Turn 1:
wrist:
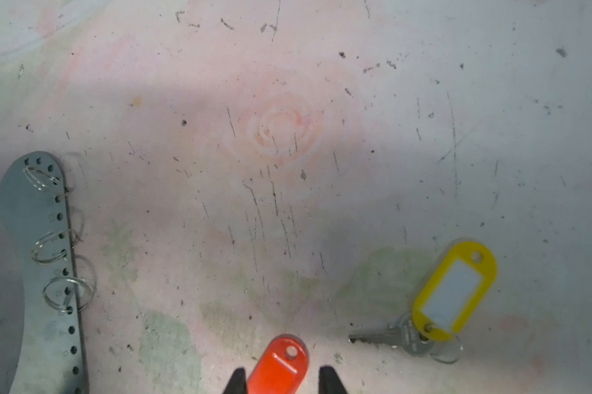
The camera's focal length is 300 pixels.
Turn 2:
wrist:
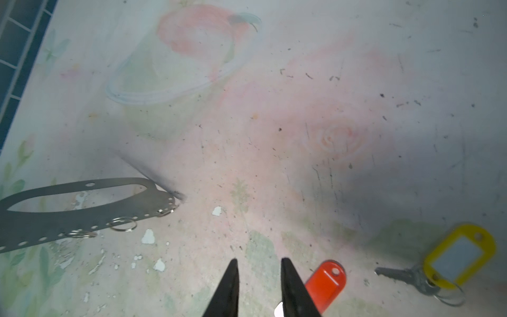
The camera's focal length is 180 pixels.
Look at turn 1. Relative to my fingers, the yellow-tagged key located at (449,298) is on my right.
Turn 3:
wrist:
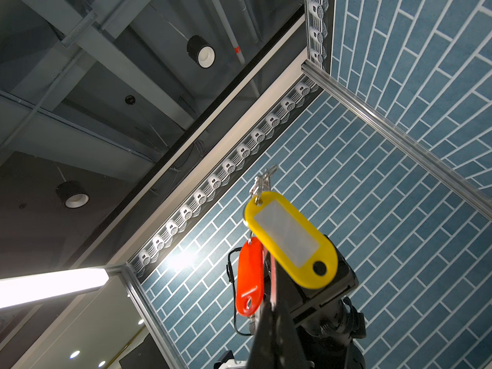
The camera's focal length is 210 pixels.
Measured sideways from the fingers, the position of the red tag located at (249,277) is 17 millimetres to the left.
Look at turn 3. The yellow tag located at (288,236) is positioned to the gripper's right.
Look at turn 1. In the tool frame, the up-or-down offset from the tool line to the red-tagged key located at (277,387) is 50 millimetres down.
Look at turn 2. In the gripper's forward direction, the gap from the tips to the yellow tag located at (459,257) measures 22 millimetres.
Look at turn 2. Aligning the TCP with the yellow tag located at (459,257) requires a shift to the right.
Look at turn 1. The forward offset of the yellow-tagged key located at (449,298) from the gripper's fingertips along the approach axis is 48 millimetres.
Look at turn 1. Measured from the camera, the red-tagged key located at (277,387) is 147 millimetres away.
